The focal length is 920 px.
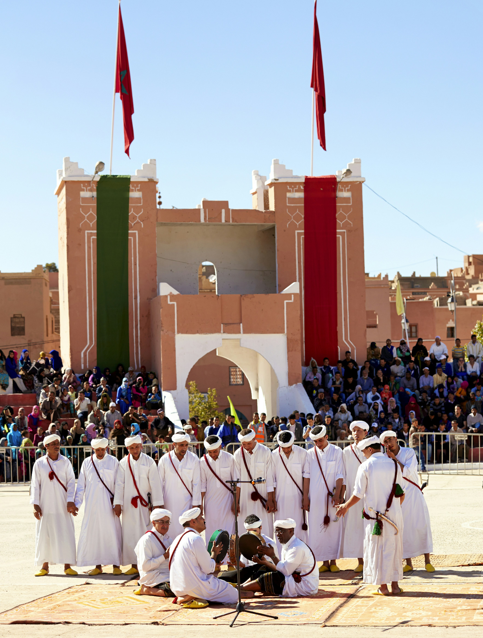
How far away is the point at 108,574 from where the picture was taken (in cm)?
1071

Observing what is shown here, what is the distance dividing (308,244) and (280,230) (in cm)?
93

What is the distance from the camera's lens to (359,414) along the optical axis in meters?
22.2

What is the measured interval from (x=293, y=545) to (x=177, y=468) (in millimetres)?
2176

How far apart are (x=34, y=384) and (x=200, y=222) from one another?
7.23 meters

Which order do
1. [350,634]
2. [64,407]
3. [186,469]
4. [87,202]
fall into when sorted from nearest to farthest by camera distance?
[350,634] → [186,469] → [64,407] → [87,202]

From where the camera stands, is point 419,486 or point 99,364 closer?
point 419,486

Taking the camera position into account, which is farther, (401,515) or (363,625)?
(401,515)

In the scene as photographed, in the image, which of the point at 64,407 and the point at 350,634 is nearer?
the point at 350,634

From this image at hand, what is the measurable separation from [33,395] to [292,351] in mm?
7002

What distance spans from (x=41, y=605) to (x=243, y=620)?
2063 mm

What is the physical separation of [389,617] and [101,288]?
20.0 m

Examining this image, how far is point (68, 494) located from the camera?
11.0 metres

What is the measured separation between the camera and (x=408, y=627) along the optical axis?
7332 millimetres

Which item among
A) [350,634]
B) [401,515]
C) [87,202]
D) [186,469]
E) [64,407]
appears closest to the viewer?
[350,634]

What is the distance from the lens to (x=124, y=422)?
68.1 ft

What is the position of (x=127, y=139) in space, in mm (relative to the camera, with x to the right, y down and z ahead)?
(-3364, -5323, 27162)

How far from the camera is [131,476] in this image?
1076 cm

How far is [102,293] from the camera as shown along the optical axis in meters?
26.7

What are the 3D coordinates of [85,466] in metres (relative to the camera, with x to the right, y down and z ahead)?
(-1.87, 1.77, 11.02)

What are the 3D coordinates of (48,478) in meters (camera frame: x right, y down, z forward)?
(-2.33, 1.92, 11.07)

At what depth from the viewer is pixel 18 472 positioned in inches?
733

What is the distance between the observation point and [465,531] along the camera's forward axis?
40.4ft
